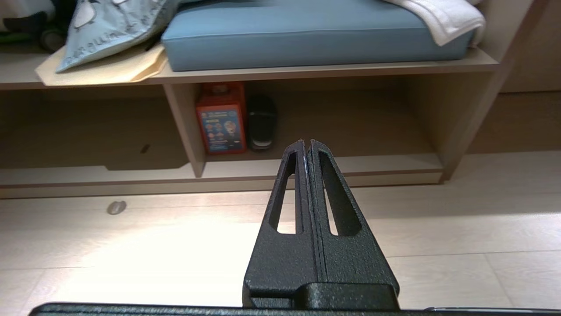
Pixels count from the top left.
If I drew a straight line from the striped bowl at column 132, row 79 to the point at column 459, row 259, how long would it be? not visible
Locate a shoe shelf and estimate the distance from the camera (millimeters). column 385, row 163, 935 millimeters
